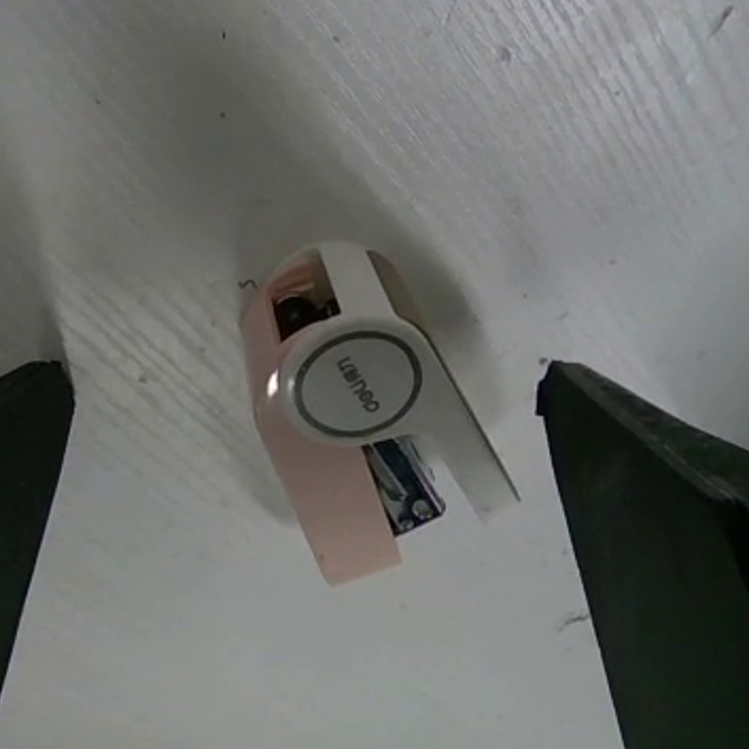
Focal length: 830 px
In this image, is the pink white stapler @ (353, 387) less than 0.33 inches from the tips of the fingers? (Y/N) N
